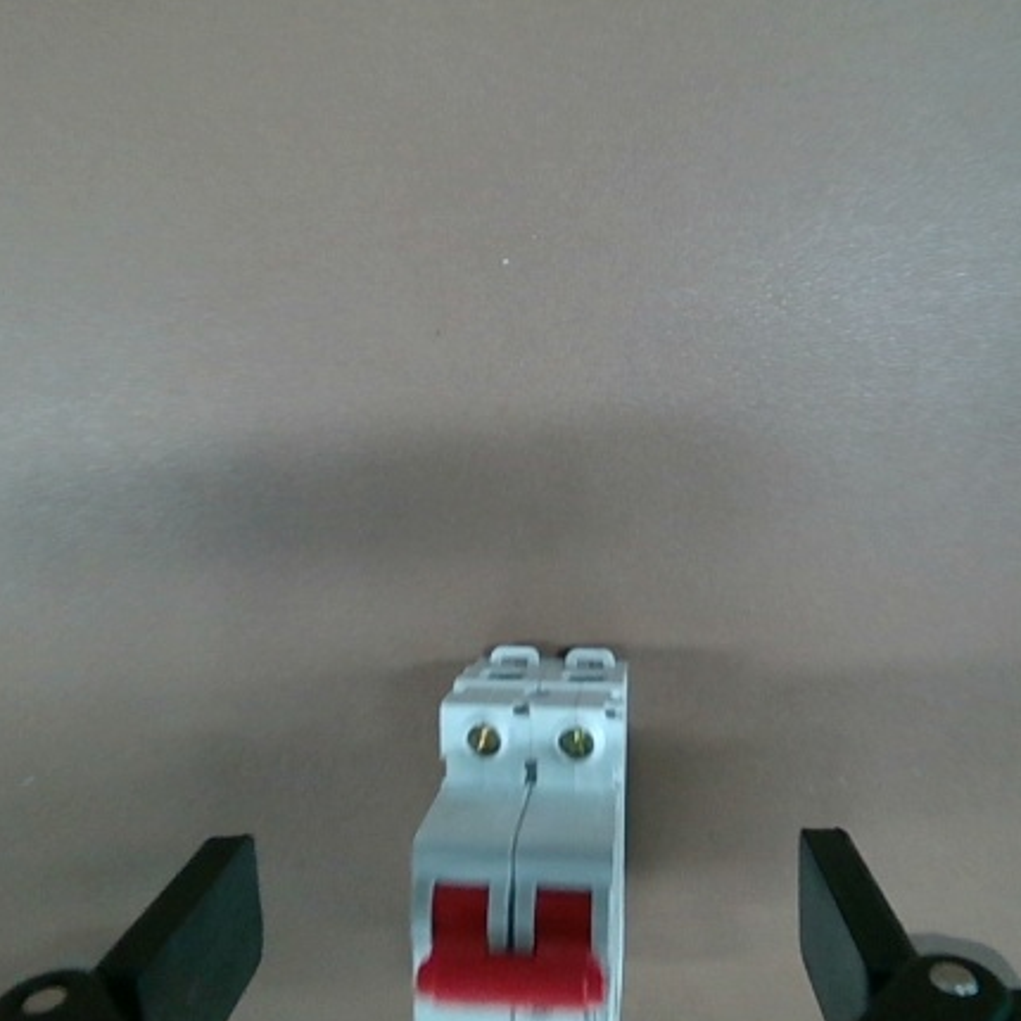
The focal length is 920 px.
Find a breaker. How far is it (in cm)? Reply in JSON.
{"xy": [518, 855], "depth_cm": 15.9}
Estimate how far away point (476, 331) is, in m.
0.207
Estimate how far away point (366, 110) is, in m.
0.202
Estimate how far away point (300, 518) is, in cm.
21.5
